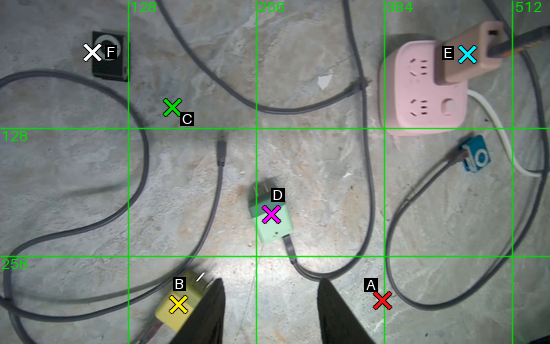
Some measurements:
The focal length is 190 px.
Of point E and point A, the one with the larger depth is point A.
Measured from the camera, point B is 0.202 m away.
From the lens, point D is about 0.209 m away.
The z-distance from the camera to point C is 0.213 m.
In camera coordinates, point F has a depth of 0.188 m.
